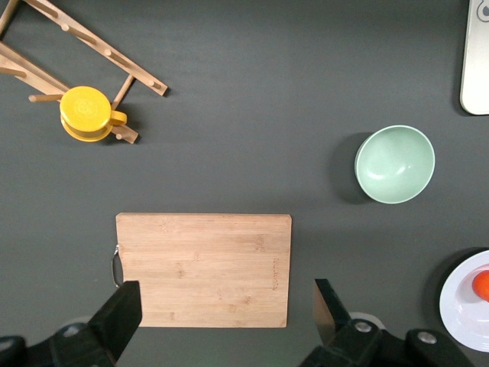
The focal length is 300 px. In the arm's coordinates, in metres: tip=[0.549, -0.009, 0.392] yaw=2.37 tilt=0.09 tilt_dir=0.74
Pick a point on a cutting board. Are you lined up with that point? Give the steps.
Cutting board: pixel (209, 271)
Spot straight below the gripper: (242, 182)
Gap right in the image ~ -0.068 m
Gap up in the image ~ -0.172 m
Image right, in the arm's axes = (cos(yaw), sin(yaw)) = (cos(2.37), sin(2.37)) = (-0.717, 0.697)
Image up, in the arm's axes = (-sin(yaw), cos(yaw)) = (-0.697, -0.717)
Move = gap right * image right + gap up * image up = -0.068 * (-0.717, 0.697) + (-0.172) * (-0.697, -0.717) = (0.169, 0.076) m
Target = tip + move = (0.549, -0.009) + (0.169, 0.076) = (0.718, 0.067) m
Length of the move = sqrt(0.169**2 + 0.076**2) = 0.185 m
Lined up (within 0.02 m)? 0.185 >= 0.02, so no
